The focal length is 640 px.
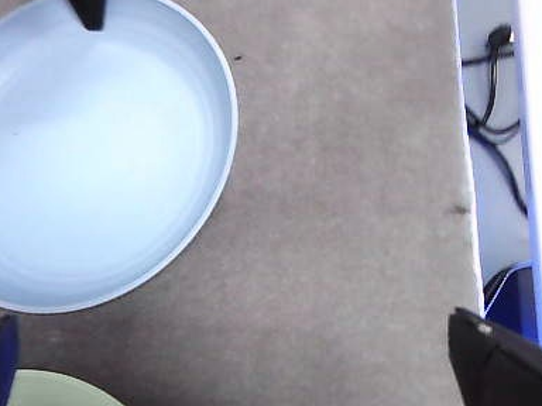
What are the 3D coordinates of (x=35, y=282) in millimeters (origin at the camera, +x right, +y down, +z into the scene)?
(-128, 44, 343)

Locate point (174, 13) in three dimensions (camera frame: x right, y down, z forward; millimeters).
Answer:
(-58, -115, 384)

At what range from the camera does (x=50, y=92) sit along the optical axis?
40.6 centimetres

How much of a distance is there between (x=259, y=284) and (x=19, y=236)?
0.146 metres

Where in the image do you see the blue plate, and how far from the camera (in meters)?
[71,145], 0.388 meters

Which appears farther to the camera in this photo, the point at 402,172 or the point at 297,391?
the point at 402,172

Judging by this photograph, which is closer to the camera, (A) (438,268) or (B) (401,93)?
(A) (438,268)

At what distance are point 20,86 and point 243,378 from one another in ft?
0.794

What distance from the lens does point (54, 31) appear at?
41.4 cm

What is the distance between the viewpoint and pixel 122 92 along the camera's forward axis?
1.298 ft

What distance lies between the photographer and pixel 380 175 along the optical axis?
345 millimetres

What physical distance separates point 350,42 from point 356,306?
0.519 feet

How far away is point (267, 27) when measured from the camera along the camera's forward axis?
0.397 m

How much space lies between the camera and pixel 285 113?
0.371 m

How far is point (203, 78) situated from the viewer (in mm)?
380

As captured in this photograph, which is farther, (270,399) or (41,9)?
(41,9)

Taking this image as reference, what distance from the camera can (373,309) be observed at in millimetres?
318

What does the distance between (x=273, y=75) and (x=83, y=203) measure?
13.6 centimetres
